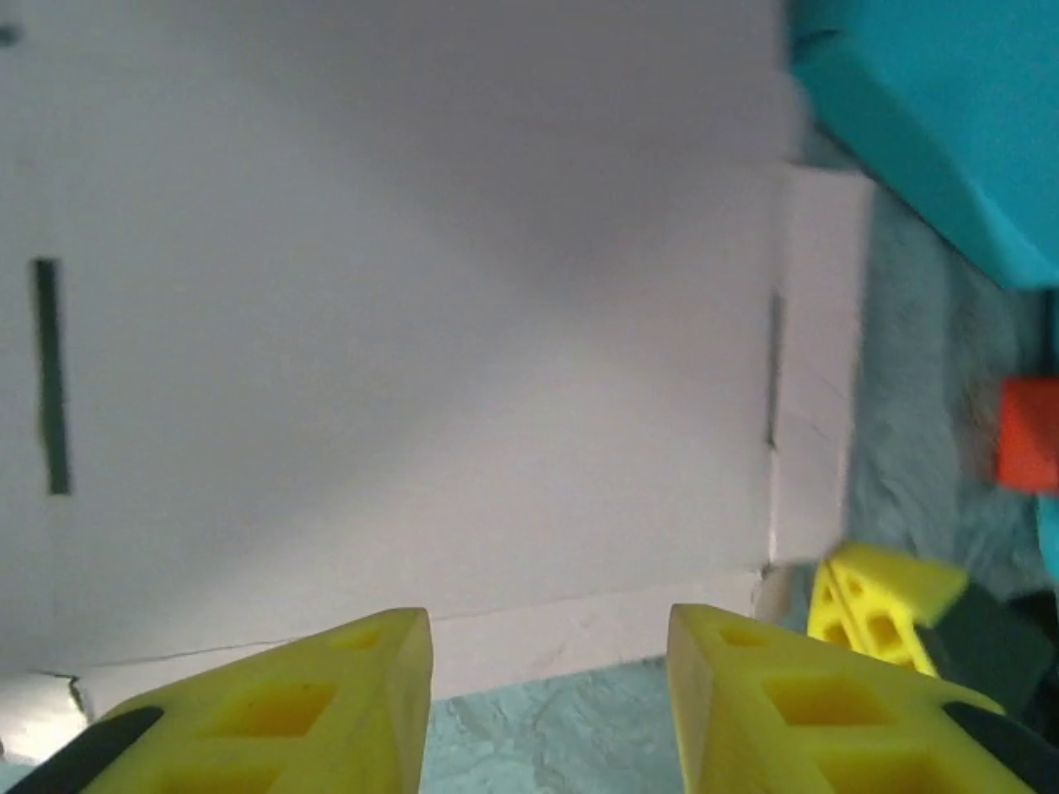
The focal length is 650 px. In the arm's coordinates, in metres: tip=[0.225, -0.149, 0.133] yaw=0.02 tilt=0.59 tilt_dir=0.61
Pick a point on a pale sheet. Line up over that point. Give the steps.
Pale sheet: pixel (414, 298)
Spot straight below the gripper: (349, 461)
Offset right in the image ≈ 0.023 m
Offset up in the image ≈ 0.052 m
Image right, in the arm's axes = (cos(yaw), sin(yaw)) = (cos(0.02), sin(0.02)) = (1.000, 0.020)
Image up, in the arm's axes = (-sin(yaw), cos(yaw)) = (-0.020, 1.000)
Move = offset right × image right + offset up × image up = 0.023 × (1.000, 0.020) + 0.052 × (-0.020, 1.000) = (0.022, 0.052) m
Goal = tip + move = (0.225, -0.149) + (0.022, 0.052) = (0.247, -0.097) m
Length of the move = √(0.022² + 0.052²) = 0.056 m
Lined up before the move (within 0.02 m)? 0.056 ≥ 0.02, so no
